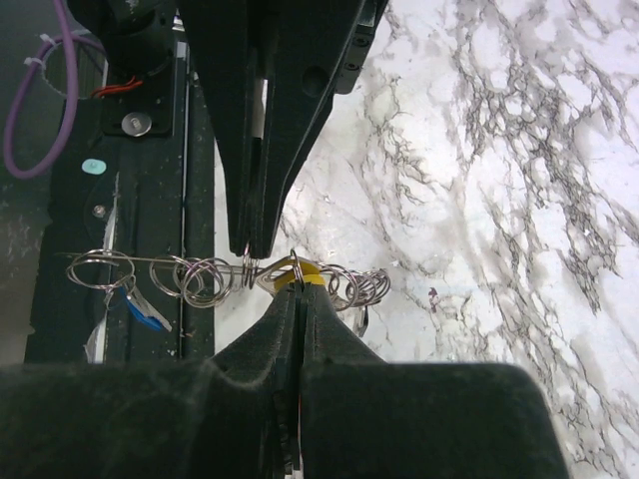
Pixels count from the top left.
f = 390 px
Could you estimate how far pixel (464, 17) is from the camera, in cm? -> 52.7 centimeters
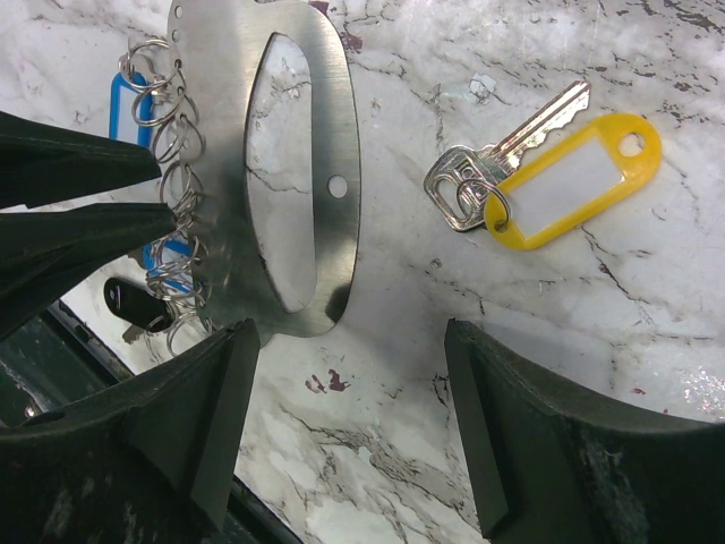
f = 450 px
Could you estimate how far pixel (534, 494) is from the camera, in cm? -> 7.3 centimeters
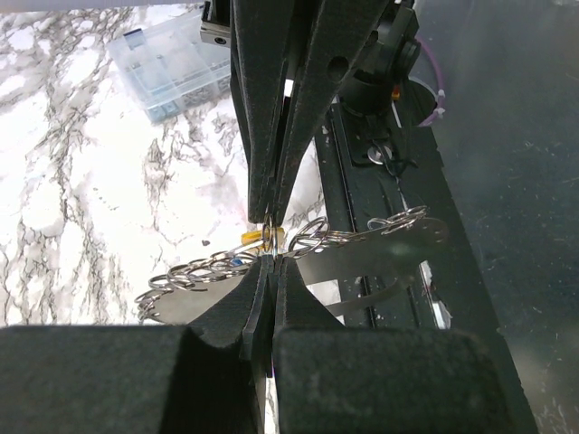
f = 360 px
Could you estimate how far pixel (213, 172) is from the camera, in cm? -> 44.0 centimeters
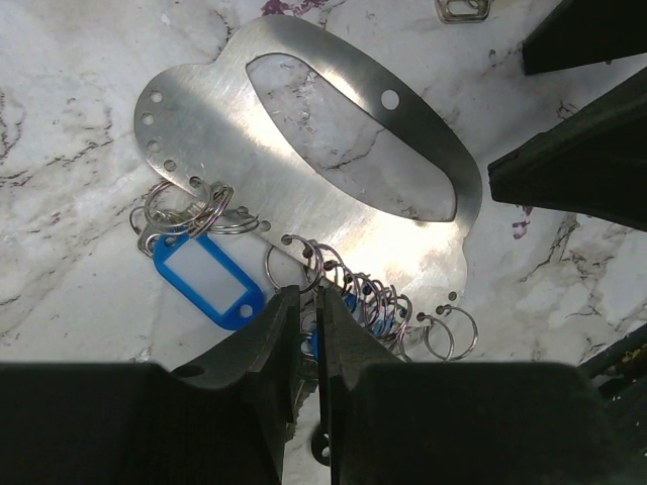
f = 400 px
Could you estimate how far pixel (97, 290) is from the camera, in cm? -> 14.6 centimeters
